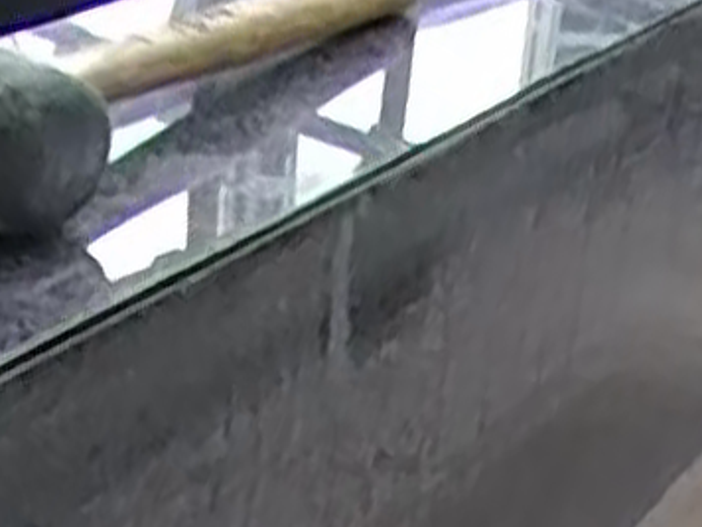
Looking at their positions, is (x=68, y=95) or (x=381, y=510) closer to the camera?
(x=68, y=95)

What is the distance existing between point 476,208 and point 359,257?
97mm

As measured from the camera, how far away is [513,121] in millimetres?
690

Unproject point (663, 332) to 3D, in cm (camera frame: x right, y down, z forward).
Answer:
(26.3, 5.8, 127.7)

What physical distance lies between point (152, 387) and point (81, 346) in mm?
52

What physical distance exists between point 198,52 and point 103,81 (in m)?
0.053

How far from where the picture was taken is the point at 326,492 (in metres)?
0.681

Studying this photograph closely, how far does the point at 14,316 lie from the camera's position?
1.595ft

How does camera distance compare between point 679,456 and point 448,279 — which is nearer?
point 448,279

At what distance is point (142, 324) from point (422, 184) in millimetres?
172

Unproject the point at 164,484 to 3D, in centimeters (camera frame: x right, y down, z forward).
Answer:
(-6.9, 8.2, 56.5)

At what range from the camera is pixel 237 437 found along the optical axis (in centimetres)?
59.3

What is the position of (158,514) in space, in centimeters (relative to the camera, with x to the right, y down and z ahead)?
(-7.2, 9.3, 57.1)

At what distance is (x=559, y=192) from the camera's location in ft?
2.519

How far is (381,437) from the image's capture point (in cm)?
70.6

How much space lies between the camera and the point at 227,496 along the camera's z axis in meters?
0.601

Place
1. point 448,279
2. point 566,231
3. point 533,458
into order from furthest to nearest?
point 533,458 → point 566,231 → point 448,279

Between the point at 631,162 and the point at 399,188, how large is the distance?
30.2 cm

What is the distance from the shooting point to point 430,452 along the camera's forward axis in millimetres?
754

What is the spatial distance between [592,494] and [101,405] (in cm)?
61.8

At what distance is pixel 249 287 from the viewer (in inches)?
22.41

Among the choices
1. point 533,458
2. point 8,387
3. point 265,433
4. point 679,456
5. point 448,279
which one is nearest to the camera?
point 8,387

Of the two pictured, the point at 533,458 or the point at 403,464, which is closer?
the point at 403,464
